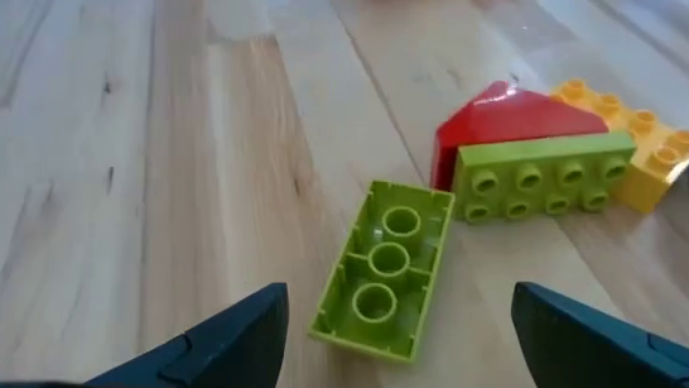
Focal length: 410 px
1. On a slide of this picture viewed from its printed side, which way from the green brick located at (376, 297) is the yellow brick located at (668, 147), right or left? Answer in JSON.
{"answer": "right"}
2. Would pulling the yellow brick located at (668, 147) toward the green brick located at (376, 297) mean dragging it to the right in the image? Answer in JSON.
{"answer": "no"}
